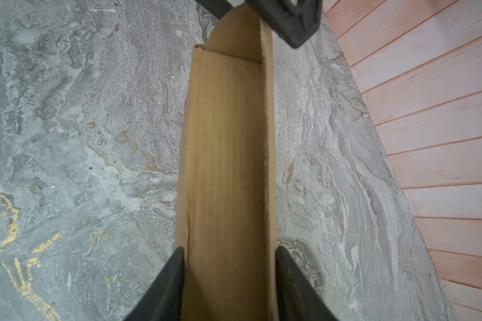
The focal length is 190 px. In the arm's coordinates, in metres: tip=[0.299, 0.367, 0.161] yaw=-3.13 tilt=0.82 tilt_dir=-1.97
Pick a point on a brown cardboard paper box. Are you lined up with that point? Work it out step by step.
Brown cardboard paper box: pixel (226, 187)
Going straight down, the gripper lands at: (227, 256)
Error right in the picture ≈ -0.004 m
Error up in the picture ≈ 0.032 m
Picture right, in the arm's axes = (cos(yaw), sin(yaw)) = (cos(-3.13), sin(-3.13)) = (-1.000, -0.012)
Picture up, in the arm's axes = (-sin(yaw), cos(yaw)) = (0.012, -1.000)
Move = error right × picture right + error up × picture up = -0.004 × (-1.000, -0.012) + 0.032 × (0.012, -1.000) = (0.004, -0.032) m
New position = tip + move = (0.299, 0.367) + (0.004, -0.032) = (0.303, 0.335) m
Length of the move = √(0.004² + (-0.032)²) = 0.032 m
Lined up (within 0.02 m)? 0.032 ≥ 0.02, so no
